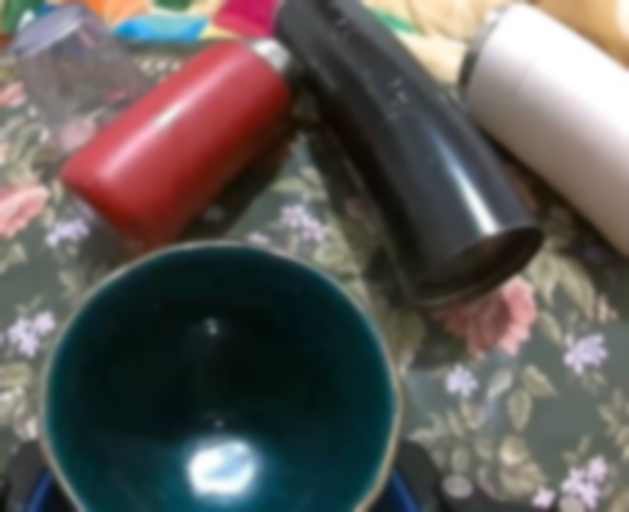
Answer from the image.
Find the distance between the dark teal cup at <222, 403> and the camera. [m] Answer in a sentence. The dark teal cup at <222, 403> appears at a camera distance of 0.117 meters.
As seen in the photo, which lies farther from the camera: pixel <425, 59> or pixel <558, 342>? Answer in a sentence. Of pixel <425, 59> and pixel <558, 342>, the more distant from the viewpoint is pixel <425, 59>.
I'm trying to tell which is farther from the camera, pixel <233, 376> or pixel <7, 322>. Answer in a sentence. Between pixel <233, 376> and pixel <7, 322>, the more distant from the lens is pixel <7, 322>.
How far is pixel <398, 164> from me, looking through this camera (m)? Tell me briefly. The photo places pixel <398, 164> at a depth of 0.156 meters.
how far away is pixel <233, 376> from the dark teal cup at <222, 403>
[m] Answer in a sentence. The estimated distance from pixel <233, 376> to the dark teal cup at <222, 403> is 0.009 meters.
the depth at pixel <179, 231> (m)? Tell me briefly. The depth of pixel <179, 231> is 0.178 meters.
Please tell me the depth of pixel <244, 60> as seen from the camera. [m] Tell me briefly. The distance from the camera to pixel <244, 60> is 0.180 meters.
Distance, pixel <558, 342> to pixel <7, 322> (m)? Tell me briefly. The estimated distance from pixel <7, 322> to pixel <558, 342> is 0.269 meters.
